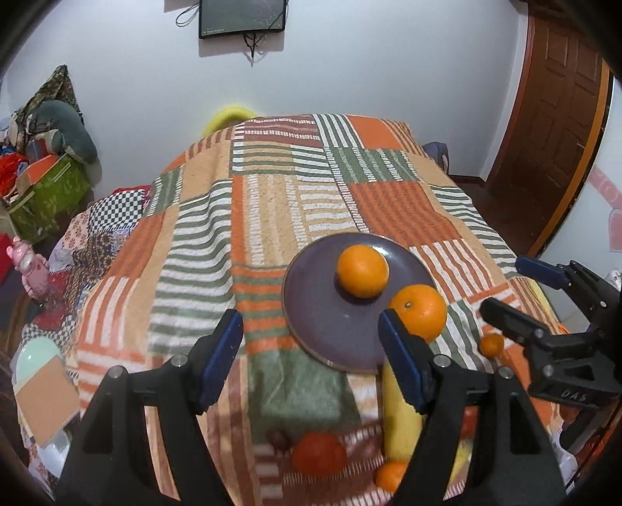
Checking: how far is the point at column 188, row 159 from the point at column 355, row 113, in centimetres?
about 109.5 cm
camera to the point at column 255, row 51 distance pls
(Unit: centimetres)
about 81.8 cm
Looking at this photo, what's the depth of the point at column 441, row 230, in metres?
about 0.373 m
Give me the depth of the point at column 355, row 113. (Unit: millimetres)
about 1196 mm
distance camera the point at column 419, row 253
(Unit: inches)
about 13.1 in
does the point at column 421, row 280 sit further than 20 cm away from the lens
yes
